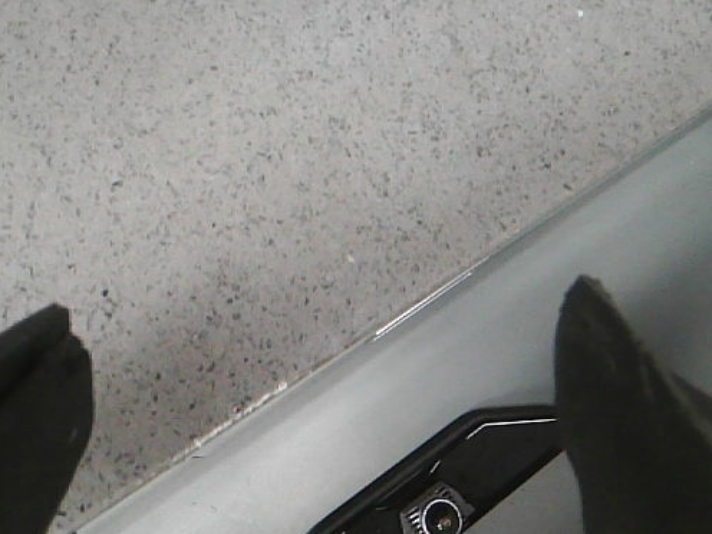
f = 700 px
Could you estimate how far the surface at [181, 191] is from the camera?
265 mm
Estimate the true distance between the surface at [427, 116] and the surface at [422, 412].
752 mm
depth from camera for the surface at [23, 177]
258 mm
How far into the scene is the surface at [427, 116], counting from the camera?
287 mm
